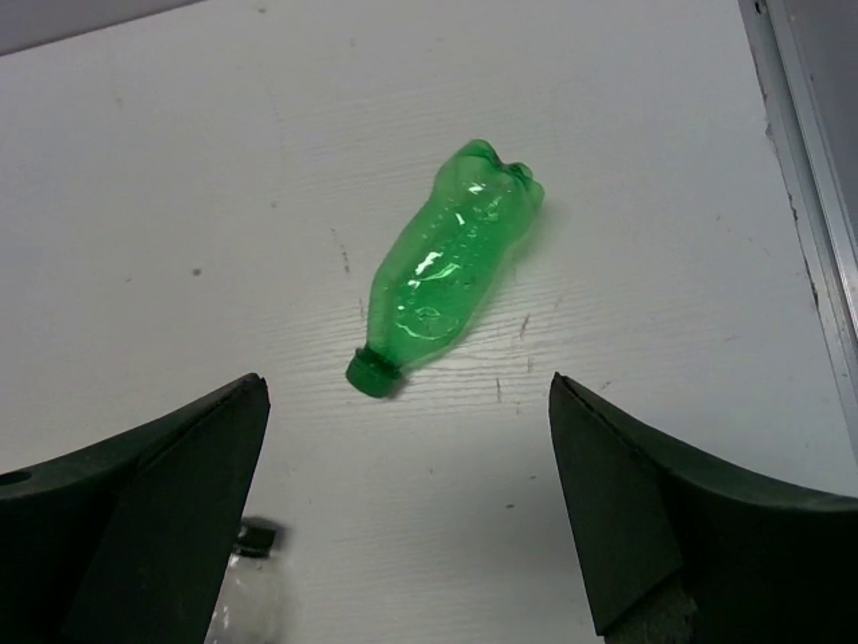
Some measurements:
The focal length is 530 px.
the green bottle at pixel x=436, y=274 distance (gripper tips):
6 in.
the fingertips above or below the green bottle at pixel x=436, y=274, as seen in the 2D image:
Below.
